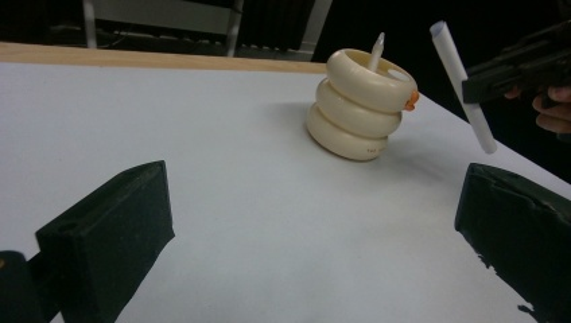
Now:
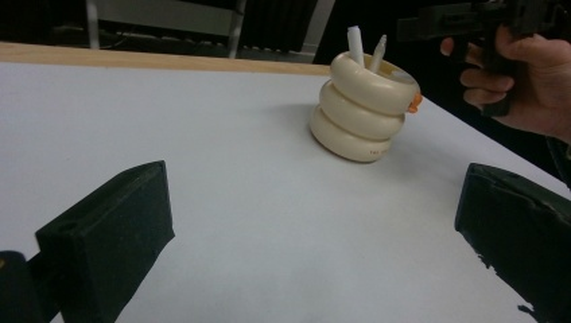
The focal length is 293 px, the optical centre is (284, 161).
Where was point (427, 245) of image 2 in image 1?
[424, 244]
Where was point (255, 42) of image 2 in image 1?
[253, 40]
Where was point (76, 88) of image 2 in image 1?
[69, 87]
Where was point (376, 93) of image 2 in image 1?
[372, 91]
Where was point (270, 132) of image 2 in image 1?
[266, 131]
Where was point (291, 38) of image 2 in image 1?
[290, 36]
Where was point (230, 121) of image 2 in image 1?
[226, 120]
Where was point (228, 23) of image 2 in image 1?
[226, 22]
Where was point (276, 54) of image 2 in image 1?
[275, 52]
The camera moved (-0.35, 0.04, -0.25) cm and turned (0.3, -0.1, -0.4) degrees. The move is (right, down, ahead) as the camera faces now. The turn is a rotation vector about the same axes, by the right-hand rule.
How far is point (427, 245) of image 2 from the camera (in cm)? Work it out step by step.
Same point in image 1: (424, 244)
Lens distortion: small
Without the rotation = (424, 244) rotated by (-0.3, 0.1, 0.4) degrees = (424, 247)
Parallax in x = 424 − 427 = -3 px, too small to triangulate
Depth ≈ 26.3 cm
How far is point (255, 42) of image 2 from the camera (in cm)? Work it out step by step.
Same point in image 1: (253, 40)
Lens distortion: small
Without the rotation = (253, 40) rotated by (-0.3, 0.1, 0.4) degrees = (254, 42)
Parallax in x = 254 − 255 = -1 px, too small to triangulate
Depth ≈ 249.1 cm
